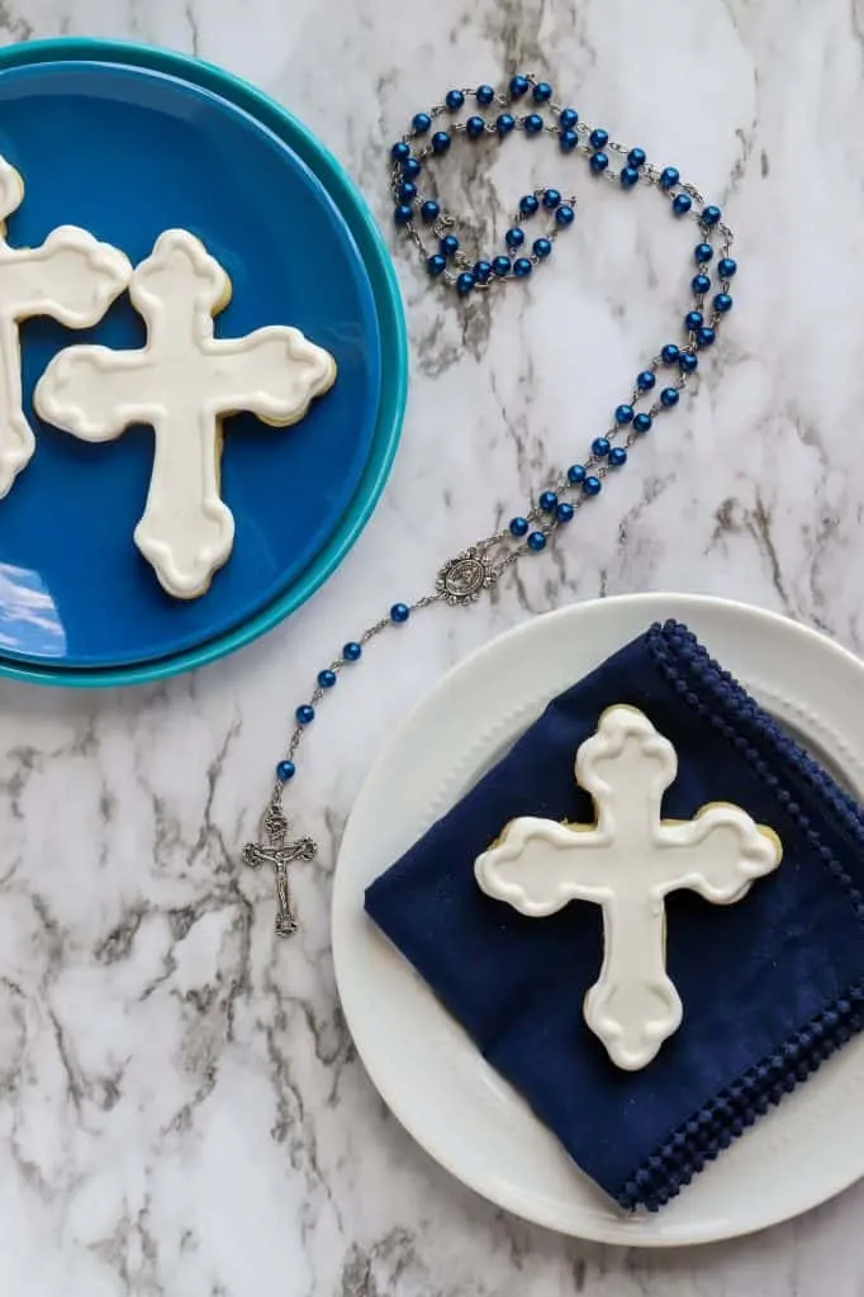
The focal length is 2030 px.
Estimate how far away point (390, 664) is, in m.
0.65
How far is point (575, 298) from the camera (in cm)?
64.4
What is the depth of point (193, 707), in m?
0.65
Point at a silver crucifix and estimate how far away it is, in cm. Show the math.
Position in the image: (279, 861)
Edge pixels: (271, 804), (288, 935)
Apparent span = sqrt((288 - 271)^2 + (935 - 804)^2) = 132 px
Physical span ≈ 4.2 cm
Depth = focal length * physical span / apparent span = 2030 * 4.2 / 132 = 64.6 cm
